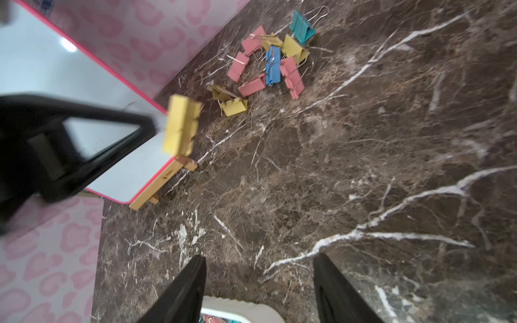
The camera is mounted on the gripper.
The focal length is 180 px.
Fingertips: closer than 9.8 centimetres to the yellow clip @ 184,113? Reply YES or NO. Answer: NO
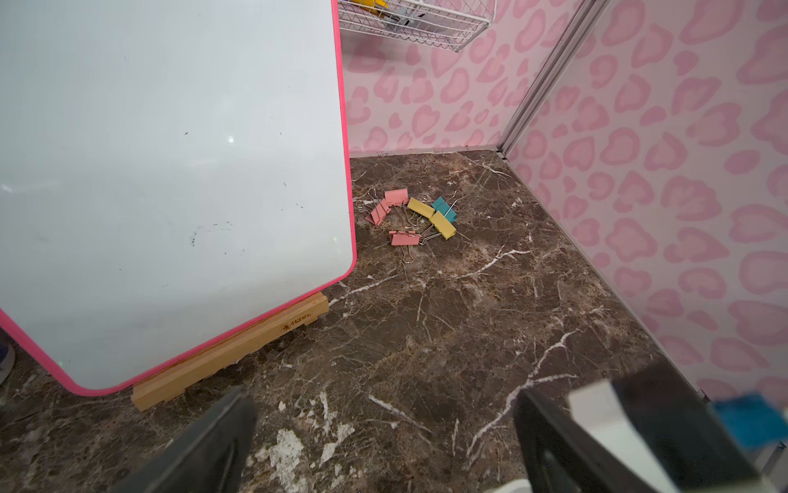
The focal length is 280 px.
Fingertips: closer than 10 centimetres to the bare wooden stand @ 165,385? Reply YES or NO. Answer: NO
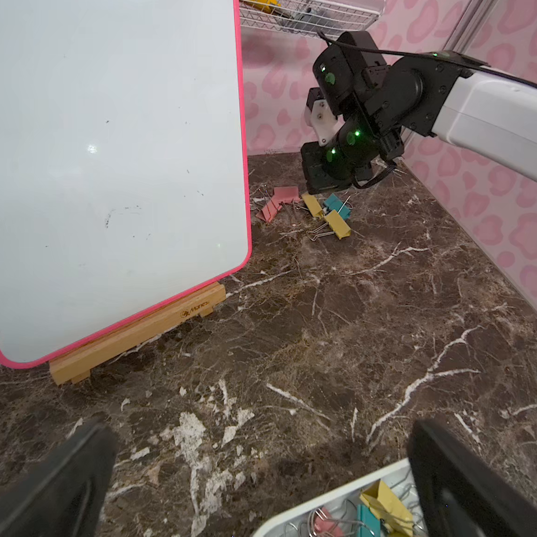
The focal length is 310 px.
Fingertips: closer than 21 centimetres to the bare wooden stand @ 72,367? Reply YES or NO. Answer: NO
